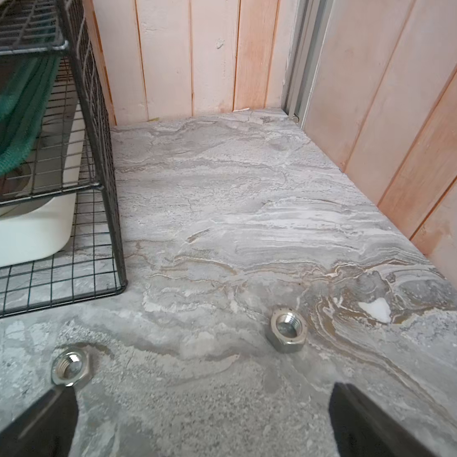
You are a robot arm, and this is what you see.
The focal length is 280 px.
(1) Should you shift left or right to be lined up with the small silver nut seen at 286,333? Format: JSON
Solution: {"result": "right"}
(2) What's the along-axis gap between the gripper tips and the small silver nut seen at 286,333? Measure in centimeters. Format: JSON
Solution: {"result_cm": 8.1}
